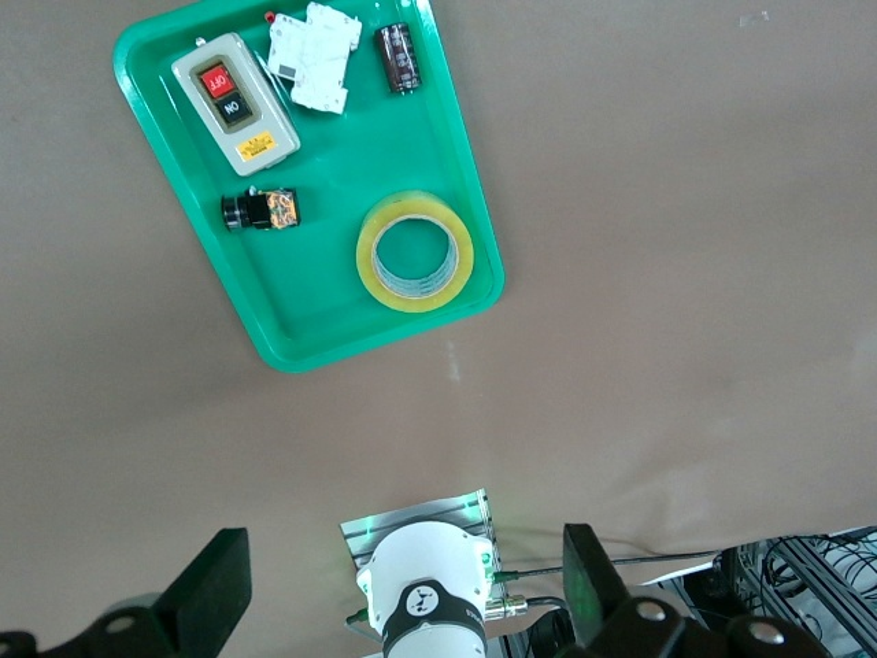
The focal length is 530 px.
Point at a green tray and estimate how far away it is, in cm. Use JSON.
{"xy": [309, 314], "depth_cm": 55.5}
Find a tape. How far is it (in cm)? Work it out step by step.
Position in the image: (428, 294)
Endpoints: (371, 211), (456, 296)
Size in the image = √((456 - 371)² + (296 - 211)²) = 120 px
Real size ≈ 11.5 cm
Depth = focal length × real size / size in the image = 530 × 11.5 / 120 = 50.8 cm
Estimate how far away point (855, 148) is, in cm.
56.7
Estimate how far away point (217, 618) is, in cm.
12.8
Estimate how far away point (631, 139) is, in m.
0.529
